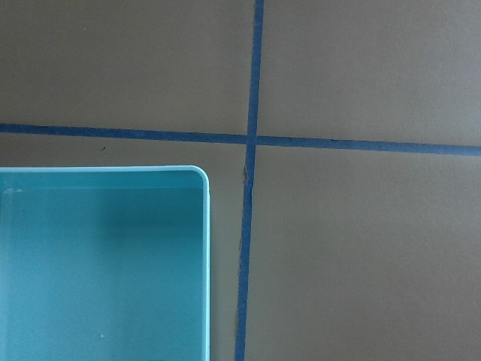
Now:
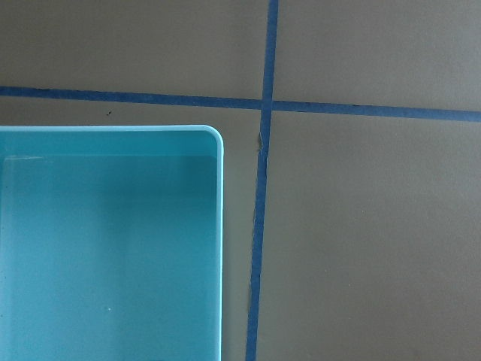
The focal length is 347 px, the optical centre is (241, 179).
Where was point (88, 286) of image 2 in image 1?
[81, 314]
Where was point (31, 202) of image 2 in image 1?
[27, 233]
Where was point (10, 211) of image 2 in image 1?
[7, 242]
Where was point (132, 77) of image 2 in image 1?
[126, 114]
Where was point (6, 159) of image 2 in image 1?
[4, 192]
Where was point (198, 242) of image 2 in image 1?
[187, 270]
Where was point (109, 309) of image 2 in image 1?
[102, 336]
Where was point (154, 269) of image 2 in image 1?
[145, 297]
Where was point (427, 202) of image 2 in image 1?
[401, 229]
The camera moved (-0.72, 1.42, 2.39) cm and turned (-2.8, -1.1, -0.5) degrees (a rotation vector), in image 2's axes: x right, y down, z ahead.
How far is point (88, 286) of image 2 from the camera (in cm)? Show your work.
Match in image 1: (81, 314)
Lens distortion: small
Without the rotation = (81, 314) rotated by (2.8, 1.1, 0.5) degrees = (91, 292)
Parallax in y = 292 − 286 = 6 px, too small to triangulate
Estimated depth ≈ 35.0 cm
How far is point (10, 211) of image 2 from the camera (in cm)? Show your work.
Match in image 1: (7, 242)
Lens distortion: small
Without the rotation = (7, 242) rotated by (2.8, 1.1, 0.5) degrees = (18, 222)
Parallax in y = 222 − 211 = 11 px
Pixels from centre = 222 − 179 = 43 px
Depth = (focal length × move down − pixels from centre × move ahead) ÷ parallax = (347 × 1.42 − 43 × 2.39) ÷ 11 = (492.74 − 102.77) ÷ 11 = 389.97 ÷ 11 = 35.5 cm
